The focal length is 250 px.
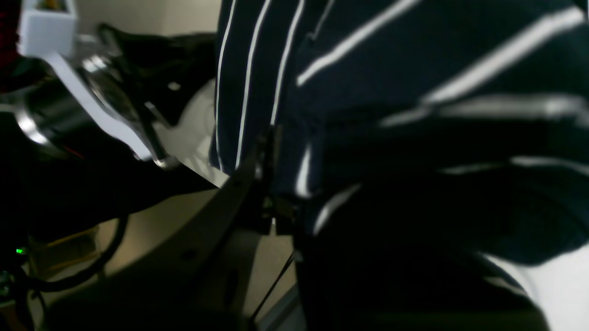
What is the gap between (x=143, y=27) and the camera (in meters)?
0.354

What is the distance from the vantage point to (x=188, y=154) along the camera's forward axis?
1.163ft

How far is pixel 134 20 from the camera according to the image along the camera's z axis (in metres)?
0.363
